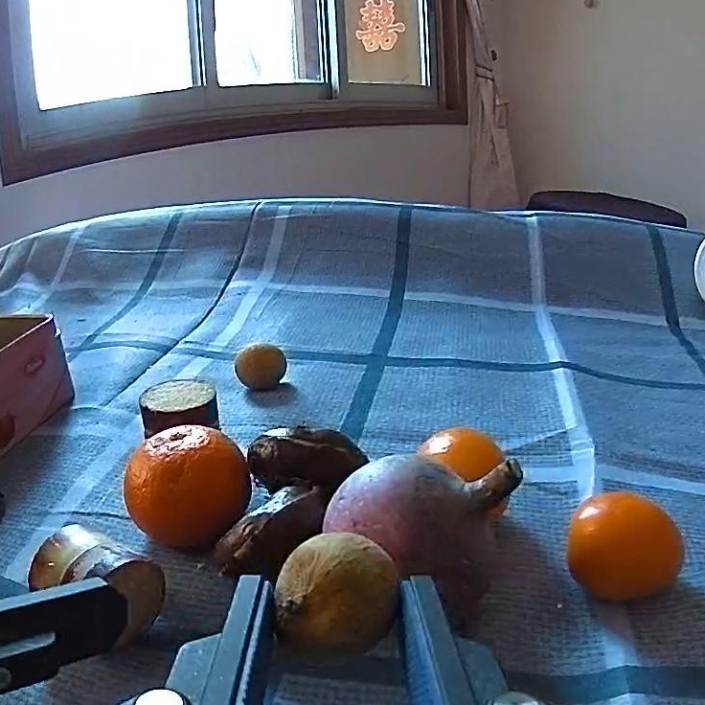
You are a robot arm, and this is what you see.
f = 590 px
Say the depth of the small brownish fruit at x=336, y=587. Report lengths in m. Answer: 0.113
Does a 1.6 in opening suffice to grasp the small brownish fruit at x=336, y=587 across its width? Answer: Yes
